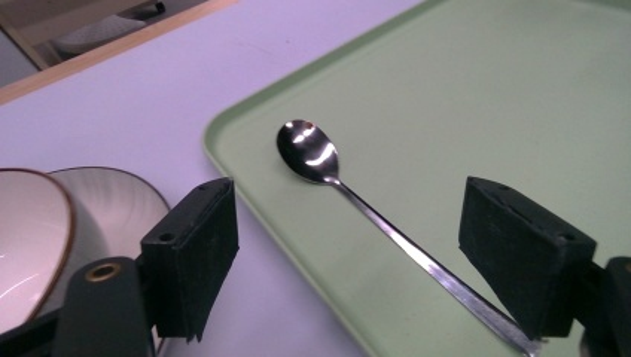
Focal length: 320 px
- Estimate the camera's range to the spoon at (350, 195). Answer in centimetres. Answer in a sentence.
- The distance from the camera to the spoon at (350, 195) is 20.3 cm.
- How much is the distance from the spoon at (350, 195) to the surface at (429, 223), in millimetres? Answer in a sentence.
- The actual distance between the spoon at (350, 195) and the surface at (429, 223) is close to 49 mm.
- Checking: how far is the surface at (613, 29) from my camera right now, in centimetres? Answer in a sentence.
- Measured from the camera, the surface at (613, 29) is 27.8 cm away.
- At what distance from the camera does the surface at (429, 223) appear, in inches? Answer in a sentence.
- The surface at (429, 223) is at a depth of 7.3 in.
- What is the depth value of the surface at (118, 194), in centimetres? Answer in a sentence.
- From the lens, the surface at (118, 194) is about 20.3 cm away.
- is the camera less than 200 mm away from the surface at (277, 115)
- nope
